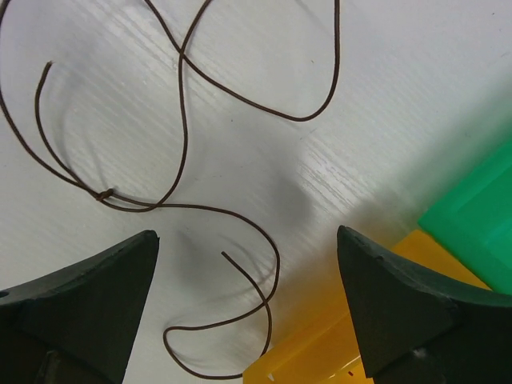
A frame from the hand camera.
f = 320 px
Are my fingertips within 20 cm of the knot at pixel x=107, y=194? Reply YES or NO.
YES
